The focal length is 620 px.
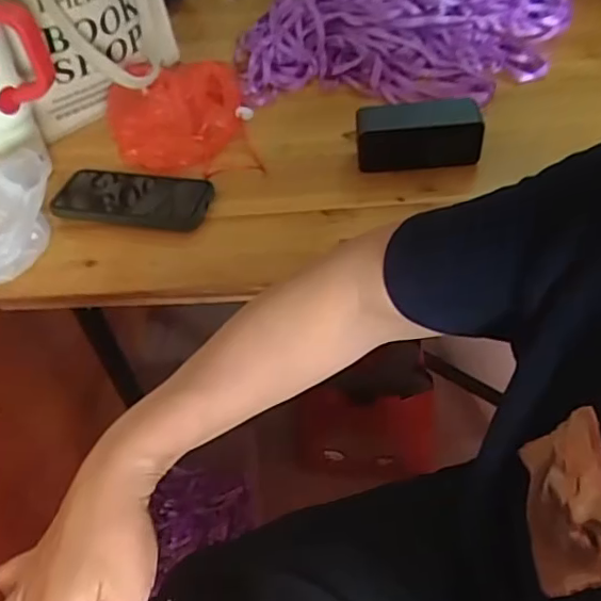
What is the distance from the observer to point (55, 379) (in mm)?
1015

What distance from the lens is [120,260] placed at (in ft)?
2.047

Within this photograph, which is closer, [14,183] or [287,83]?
[14,183]

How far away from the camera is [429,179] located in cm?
67.4

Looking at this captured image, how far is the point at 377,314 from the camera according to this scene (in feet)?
1.380

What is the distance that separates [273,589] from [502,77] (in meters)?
0.651

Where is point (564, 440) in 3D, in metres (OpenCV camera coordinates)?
(0.141, 0.075, 0.333)

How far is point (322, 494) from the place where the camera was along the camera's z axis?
118.2 cm

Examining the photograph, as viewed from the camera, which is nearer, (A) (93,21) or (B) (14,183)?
(B) (14,183)

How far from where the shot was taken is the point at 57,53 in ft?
2.322

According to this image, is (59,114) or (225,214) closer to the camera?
(225,214)

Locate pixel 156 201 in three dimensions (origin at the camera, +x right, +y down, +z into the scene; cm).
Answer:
(-19.2, -13.1, 82.9)

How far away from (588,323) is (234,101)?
618 mm

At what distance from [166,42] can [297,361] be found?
585mm

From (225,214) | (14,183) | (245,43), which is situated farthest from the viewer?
(245,43)

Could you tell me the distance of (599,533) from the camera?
12.30 inches

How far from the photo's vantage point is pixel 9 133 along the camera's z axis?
0.656 m

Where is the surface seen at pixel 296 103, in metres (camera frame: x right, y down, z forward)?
(-0.005, -0.251, 0.793)

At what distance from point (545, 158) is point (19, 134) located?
0.623 m

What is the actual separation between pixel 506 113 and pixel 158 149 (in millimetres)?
421

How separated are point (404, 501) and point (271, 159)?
0.404m

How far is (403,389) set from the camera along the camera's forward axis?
3.308 ft

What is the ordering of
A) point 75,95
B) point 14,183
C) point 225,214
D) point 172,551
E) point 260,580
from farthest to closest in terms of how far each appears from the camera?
point 172,551 → point 75,95 → point 225,214 → point 14,183 → point 260,580
